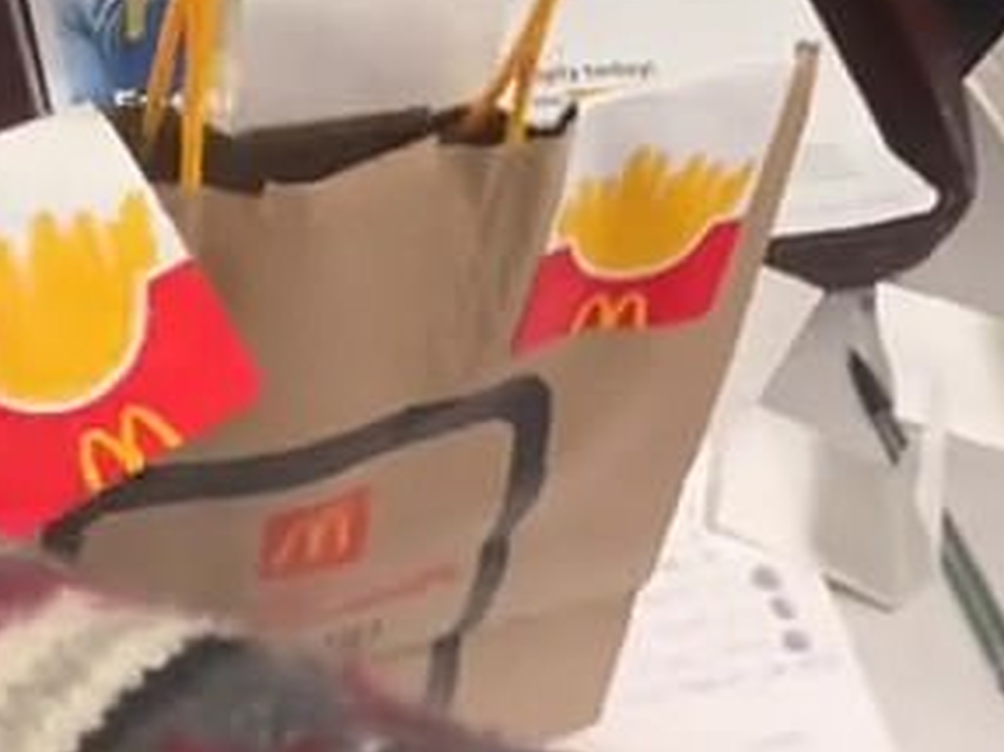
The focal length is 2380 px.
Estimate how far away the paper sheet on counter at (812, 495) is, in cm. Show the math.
Opposite edges: (709, 507), (944, 507)
True size: about 6.7 cm
Size in the image = 944 - 709 = 235 px
Depth = focal length * true size / size in the image = 2380 * 6.7 / 235 = 67.9 cm
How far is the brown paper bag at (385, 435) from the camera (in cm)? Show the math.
Opposite edges: (802, 50), (566, 734)
True size: about 15.6 cm
Size in the image = sqrt((802 - 566)^2 + (734 - 50)^2) = 724 px
Depth = focal length * true size / size in the image = 2380 * 15.6 / 724 = 51.3 cm
